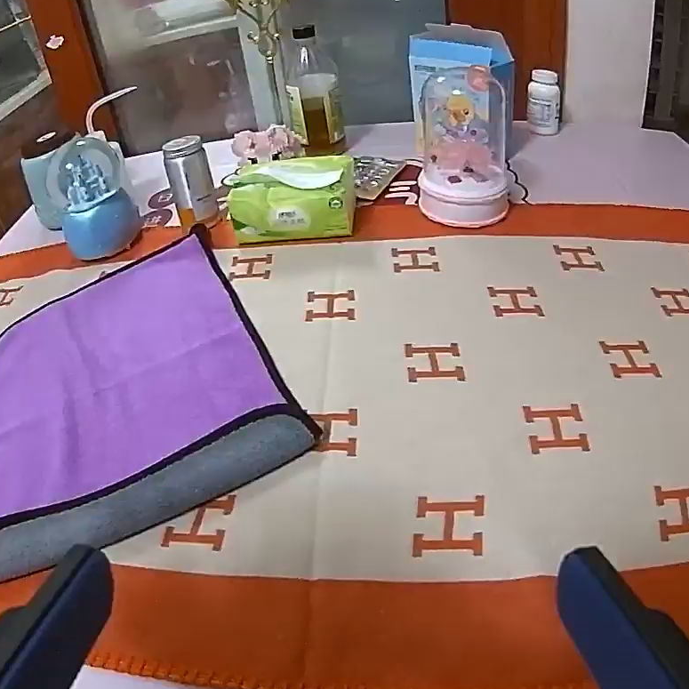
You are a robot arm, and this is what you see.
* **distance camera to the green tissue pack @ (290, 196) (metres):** 0.555
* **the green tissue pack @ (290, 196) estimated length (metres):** 0.140
